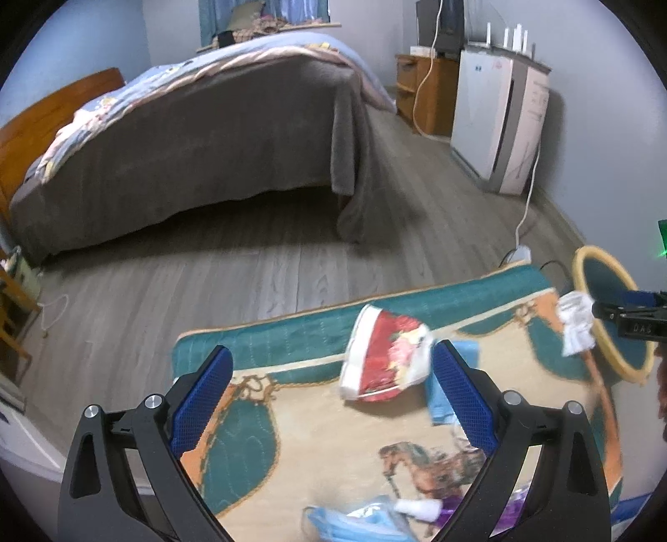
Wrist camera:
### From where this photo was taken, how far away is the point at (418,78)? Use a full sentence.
The camera sees the point at (418,78) at a depth of 104.7 cm.

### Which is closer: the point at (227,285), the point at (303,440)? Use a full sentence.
Looking at the point at (227,285) and the point at (303,440), the camera sits closer to the point at (303,440).

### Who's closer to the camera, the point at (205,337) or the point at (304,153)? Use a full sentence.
Out of the point at (205,337) and the point at (304,153), closest to the camera is the point at (205,337).

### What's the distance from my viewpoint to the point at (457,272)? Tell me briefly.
The point at (457,272) sits 61.5 cm from the camera.

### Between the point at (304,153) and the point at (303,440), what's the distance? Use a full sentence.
The distance from the point at (304,153) to the point at (303,440) is 56.4 cm.

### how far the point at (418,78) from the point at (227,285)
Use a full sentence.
The direct distance between the point at (418,78) and the point at (227,285) works out to 139.7 cm.

